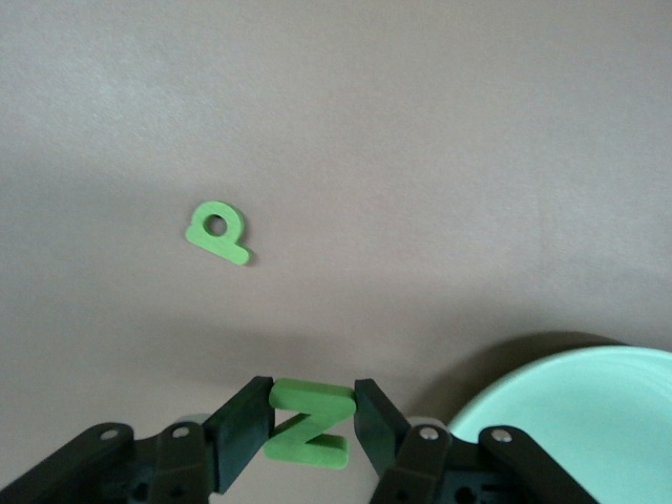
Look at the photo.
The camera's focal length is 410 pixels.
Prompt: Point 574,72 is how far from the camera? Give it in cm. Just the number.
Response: 20.2

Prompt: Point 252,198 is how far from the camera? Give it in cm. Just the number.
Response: 20.3

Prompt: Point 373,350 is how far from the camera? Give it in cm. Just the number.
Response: 21.4

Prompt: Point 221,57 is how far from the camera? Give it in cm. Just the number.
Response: 19.4

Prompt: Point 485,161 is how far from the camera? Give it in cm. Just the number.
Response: 20.5

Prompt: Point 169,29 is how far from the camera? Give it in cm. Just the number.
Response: 19.2

